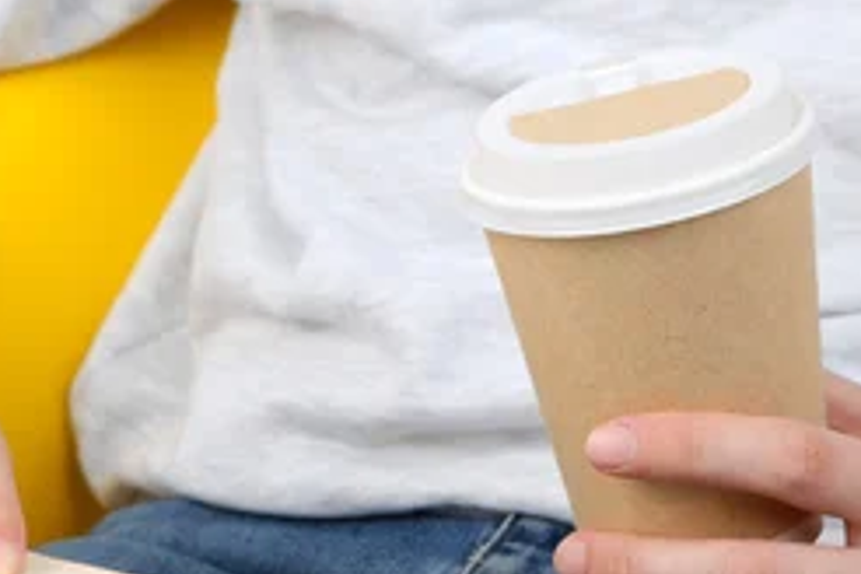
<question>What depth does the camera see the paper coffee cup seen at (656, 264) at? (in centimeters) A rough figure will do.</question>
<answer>82 cm.</answer>
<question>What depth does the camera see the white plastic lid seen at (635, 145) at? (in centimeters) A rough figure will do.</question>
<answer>81 cm.</answer>
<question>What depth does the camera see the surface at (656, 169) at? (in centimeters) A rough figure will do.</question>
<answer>81 cm.</answer>
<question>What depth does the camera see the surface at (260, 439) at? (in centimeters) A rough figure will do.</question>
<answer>110 cm.</answer>
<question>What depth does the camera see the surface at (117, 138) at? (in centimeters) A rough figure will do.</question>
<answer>125 cm.</answer>
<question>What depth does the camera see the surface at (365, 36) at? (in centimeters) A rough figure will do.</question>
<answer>112 cm.</answer>
